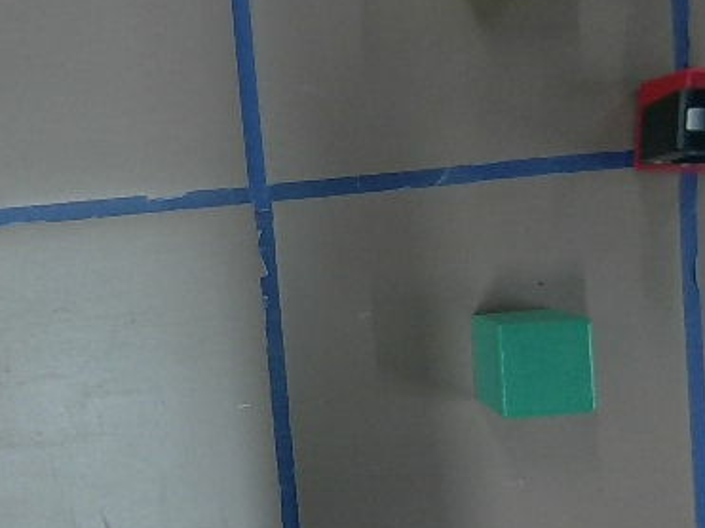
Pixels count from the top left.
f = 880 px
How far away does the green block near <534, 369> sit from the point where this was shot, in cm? 45.0 cm.
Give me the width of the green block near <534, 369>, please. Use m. 0.059 m.
